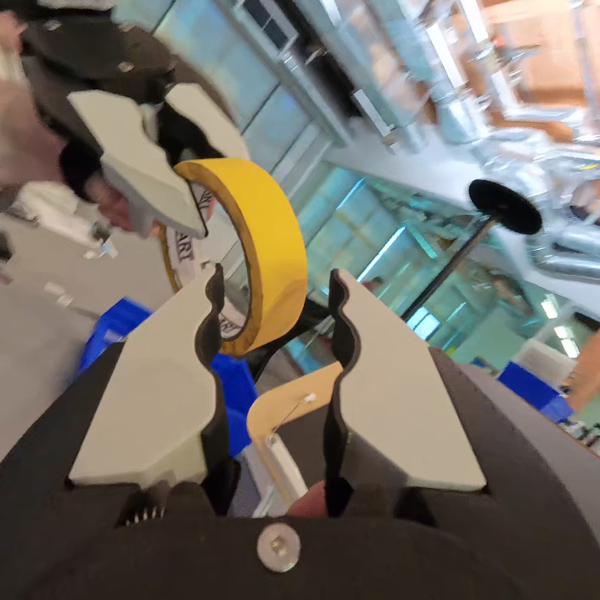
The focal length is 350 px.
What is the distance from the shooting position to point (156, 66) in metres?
0.19

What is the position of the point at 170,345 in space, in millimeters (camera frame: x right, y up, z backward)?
(-34, -12, -89)

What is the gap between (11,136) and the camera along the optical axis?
224 millimetres

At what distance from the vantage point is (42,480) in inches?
2.28

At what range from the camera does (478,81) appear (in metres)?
3.40

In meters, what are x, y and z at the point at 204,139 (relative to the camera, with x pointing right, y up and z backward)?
(-0.051, 0.084, -0.183)

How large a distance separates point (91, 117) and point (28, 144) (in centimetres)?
11.0

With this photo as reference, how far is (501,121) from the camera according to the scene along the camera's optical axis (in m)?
3.34

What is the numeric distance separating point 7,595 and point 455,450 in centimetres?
7.4

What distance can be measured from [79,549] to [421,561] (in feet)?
0.16

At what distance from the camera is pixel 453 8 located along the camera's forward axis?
8.846 feet

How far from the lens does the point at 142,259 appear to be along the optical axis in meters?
1.38

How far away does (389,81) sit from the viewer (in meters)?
3.41

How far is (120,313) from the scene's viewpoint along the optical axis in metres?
0.62

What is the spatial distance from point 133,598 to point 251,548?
1.6cm

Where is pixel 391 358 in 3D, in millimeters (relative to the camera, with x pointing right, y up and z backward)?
(22, -15, -90)

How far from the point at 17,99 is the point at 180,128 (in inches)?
5.25
